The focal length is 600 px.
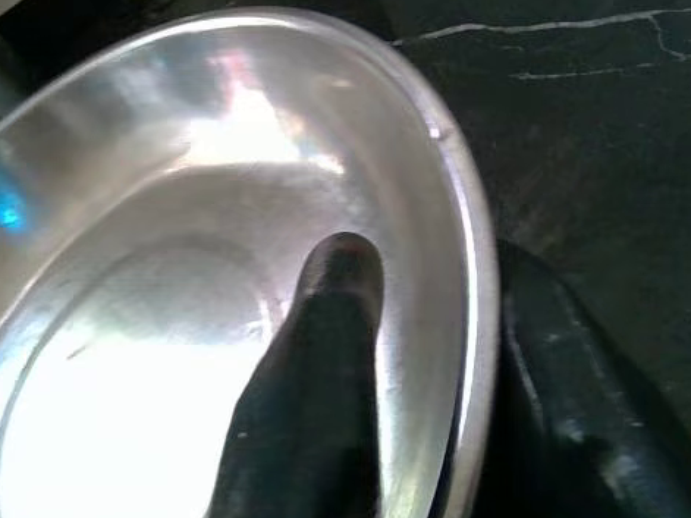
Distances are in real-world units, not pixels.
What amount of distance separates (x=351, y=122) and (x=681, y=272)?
7.6 cm

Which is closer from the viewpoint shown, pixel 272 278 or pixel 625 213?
pixel 625 213

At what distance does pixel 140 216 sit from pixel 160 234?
0.01 meters

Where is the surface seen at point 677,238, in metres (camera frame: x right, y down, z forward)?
(0.064, -0.004, 0.111)

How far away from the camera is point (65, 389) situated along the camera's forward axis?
6.26 inches

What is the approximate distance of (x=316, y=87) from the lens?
0.463 feet

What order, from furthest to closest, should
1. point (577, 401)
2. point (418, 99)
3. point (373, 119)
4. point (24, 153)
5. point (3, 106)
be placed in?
point (3, 106)
point (24, 153)
point (373, 119)
point (418, 99)
point (577, 401)

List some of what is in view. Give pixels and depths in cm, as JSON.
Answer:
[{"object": "steel plate", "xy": [166, 317], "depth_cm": 15.4}]

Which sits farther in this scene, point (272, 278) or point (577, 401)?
point (272, 278)

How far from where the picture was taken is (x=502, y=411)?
0.07 m

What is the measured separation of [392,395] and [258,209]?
6.9 cm

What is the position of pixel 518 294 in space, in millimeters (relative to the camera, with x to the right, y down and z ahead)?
(23, 5, 78)

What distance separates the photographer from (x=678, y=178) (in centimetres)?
11.8

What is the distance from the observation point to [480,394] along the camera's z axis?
0.223 ft

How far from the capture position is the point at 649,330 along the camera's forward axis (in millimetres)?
104

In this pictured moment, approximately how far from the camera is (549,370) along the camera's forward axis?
6.7cm

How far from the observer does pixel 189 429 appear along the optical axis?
0.13 meters

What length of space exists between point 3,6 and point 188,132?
22.4cm
